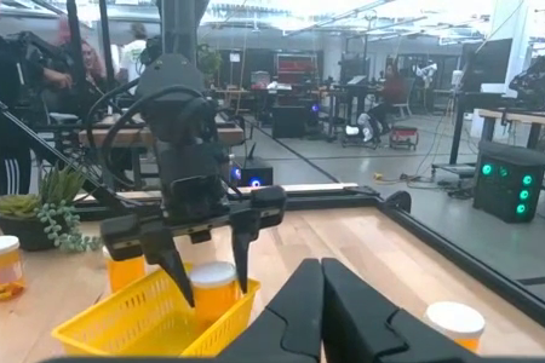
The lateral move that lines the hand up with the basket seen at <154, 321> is 137mm left.
